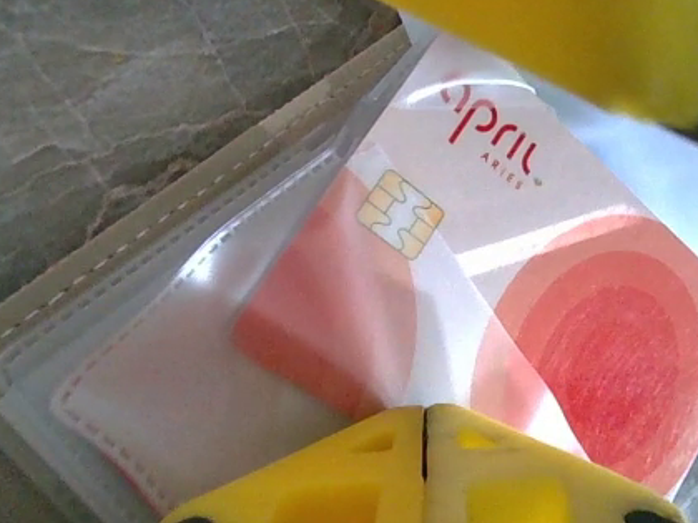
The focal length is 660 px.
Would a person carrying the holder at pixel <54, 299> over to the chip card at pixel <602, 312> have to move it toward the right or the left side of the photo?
Right

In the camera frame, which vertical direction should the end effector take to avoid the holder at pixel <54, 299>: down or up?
Down

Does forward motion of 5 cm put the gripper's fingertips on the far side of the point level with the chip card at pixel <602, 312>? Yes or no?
Yes

